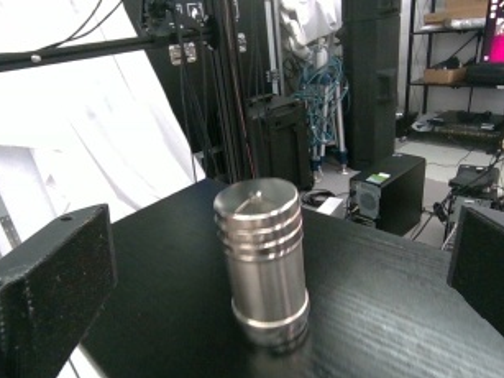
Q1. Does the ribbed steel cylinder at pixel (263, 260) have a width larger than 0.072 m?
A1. No.

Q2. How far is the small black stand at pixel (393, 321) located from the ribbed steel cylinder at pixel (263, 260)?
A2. Around 0.087 m, point to point.

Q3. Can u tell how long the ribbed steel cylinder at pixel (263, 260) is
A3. My estimate is 0.089 m.

